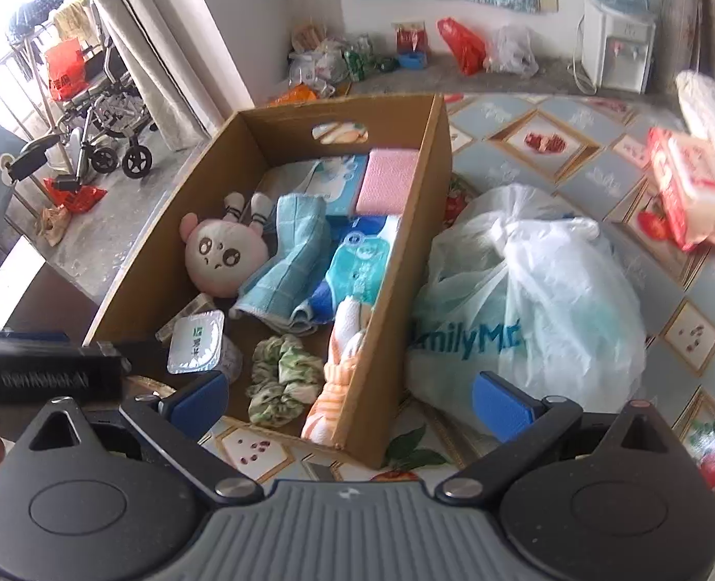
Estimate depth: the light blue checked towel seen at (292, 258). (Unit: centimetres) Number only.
37.1
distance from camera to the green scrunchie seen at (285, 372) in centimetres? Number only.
33.0
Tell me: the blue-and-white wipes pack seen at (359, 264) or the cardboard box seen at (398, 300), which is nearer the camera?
cardboard box
